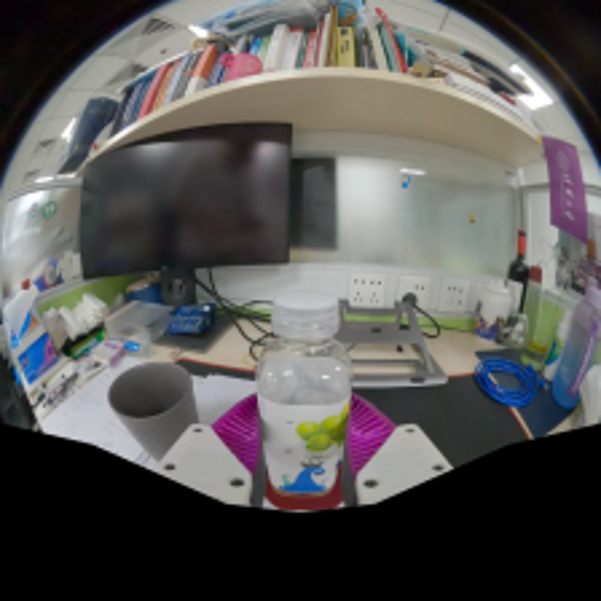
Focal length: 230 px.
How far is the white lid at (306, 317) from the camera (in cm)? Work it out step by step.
Physical size ≈ 3.1 cm
Edges: (272, 317), (339, 317)
Apparent size = 339 - 272 = 67 px
Distance = focal length × physical size / apparent size = 230 × 3.1 / 67 = 10.6 cm
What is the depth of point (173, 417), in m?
0.138
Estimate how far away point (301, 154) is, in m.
0.475
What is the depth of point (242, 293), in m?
0.579
